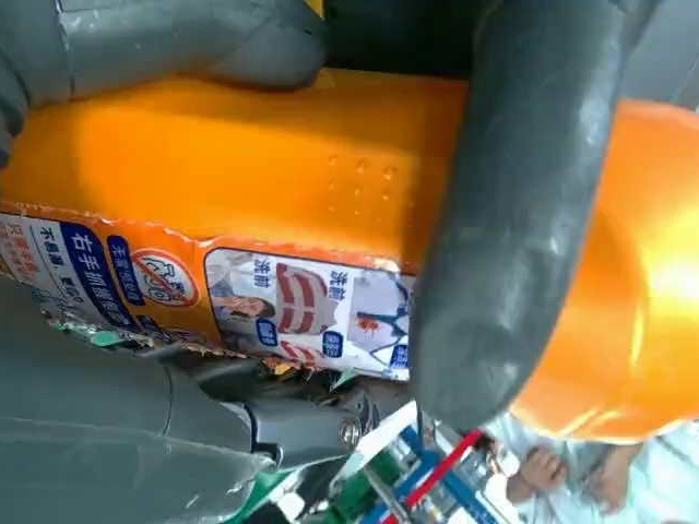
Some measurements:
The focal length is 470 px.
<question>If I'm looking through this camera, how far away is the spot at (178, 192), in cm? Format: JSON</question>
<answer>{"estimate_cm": 9.7}</answer>
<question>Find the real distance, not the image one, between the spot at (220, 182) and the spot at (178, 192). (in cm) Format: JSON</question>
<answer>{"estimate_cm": 0.9}</answer>
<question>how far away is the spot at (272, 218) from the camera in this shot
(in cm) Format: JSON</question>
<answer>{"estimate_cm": 9.5}</answer>
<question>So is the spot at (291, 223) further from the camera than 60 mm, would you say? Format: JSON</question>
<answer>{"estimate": true}</answer>
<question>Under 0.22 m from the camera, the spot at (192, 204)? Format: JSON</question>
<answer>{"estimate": true}</answer>
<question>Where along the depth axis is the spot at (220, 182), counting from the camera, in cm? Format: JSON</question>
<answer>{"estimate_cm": 9.6}</answer>
